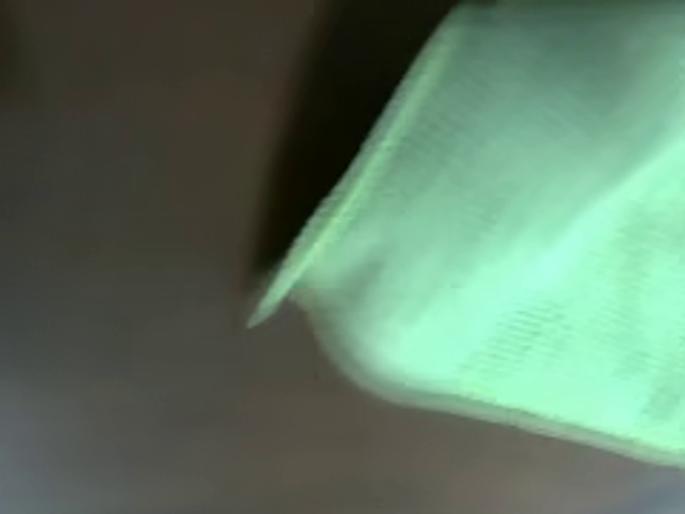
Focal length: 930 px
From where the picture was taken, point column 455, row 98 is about sixteen centimetres away.
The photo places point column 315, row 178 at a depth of nineteen centimetres.
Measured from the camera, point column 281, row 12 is eighteen centimetres away.
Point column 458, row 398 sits twenty-one centimetres from the camera.
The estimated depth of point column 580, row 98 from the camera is sixteen centimetres.
